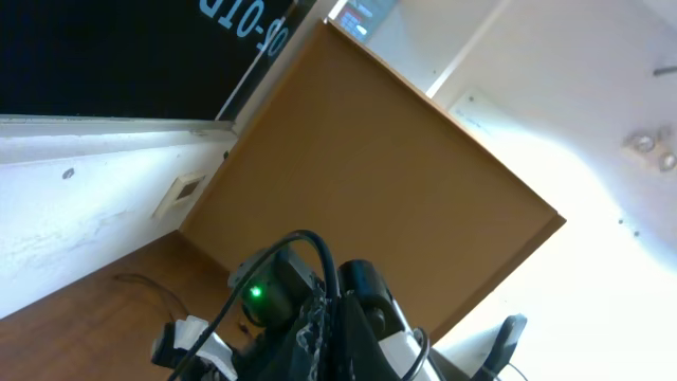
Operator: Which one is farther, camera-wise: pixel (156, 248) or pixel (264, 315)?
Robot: Pixel (156, 248).
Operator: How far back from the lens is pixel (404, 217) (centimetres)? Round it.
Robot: It's about 100 centimeters away.
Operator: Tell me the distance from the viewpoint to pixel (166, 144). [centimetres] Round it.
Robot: Close to 67 centimeters.
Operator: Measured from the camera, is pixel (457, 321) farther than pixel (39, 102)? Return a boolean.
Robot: true
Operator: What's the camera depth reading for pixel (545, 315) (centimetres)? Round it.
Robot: Close to 217 centimeters.
